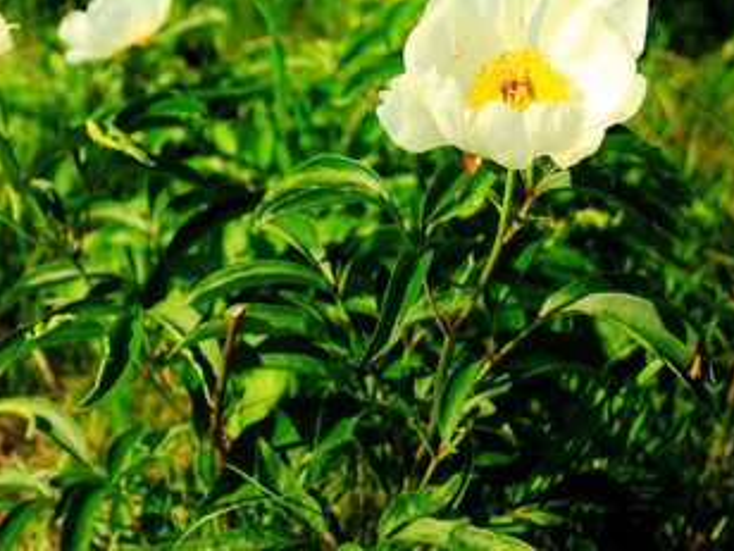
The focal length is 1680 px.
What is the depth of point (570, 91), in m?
0.681
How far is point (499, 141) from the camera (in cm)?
62.6
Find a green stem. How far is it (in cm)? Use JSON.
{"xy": [461, 320], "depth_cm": 69.0}
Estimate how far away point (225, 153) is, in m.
0.956
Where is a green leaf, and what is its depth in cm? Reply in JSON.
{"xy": [627, 316], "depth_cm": 66.9}
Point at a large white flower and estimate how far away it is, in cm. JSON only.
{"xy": [520, 65], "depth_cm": 68.6}
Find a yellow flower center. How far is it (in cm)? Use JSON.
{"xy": [518, 82], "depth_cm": 68.3}
